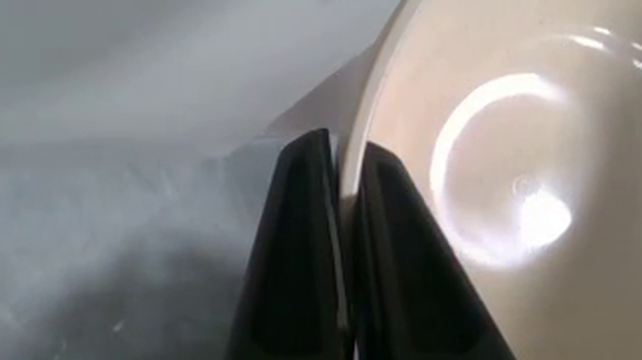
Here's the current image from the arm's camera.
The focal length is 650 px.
Straight-line distance, the surface at (149, 198) to the surface at (100, 291): 115 millimeters.
In the real scene, the surface at (86, 337) and the surface at (119, 256) are separated by 95 millimeters, point to point.
Seen from the camera, the surface at (100, 275) lies at a depth of 696 millimeters.
From the lens, the surface at (119, 256) is about 706 millimeters away.
The actual distance between the surface at (100, 275) and the surface at (135, 351) is close to 93 millimeters.
The camera sees the surface at (149, 198) at a depth of 721 millimeters.
